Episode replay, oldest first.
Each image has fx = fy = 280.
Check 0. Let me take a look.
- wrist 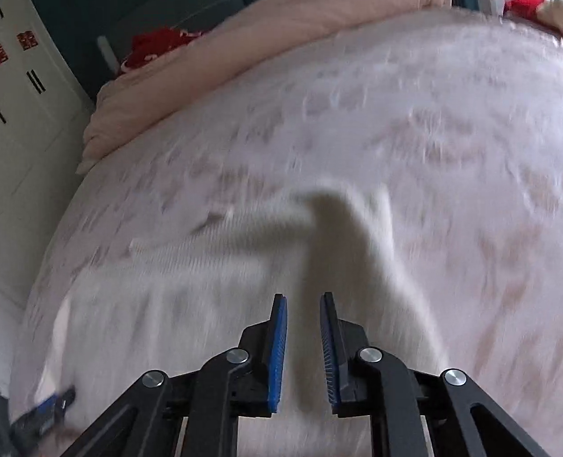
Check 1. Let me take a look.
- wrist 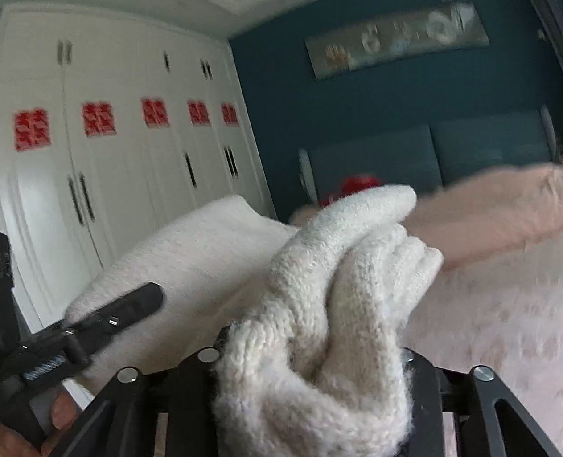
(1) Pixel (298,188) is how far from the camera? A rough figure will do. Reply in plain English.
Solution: The z-distance from the camera to pixel (298,188) is 2257 mm.
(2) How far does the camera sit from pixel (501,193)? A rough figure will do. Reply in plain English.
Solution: Along the camera's viewing axis, pixel (501,193) is 1045 mm out.
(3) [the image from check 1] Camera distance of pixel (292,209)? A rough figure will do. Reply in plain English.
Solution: The depth of pixel (292,209) is 2345 mm.
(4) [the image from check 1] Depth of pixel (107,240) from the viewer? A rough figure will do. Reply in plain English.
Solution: The camera sees pixel (107,240) at a depth of 1089 mm.
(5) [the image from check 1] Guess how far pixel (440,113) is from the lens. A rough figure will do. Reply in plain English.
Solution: The z-distance from the camera to pixel (440,113) is 1627 mm.
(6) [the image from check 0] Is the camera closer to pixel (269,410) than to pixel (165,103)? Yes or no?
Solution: yes
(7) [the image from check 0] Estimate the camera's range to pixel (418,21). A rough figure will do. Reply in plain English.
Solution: The camera's distance to pixel (418,21) comes out to 703 mm.
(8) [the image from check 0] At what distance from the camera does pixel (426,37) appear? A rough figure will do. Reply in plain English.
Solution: The estimated depth of pixel (426,37) from the camera is 571 mm.
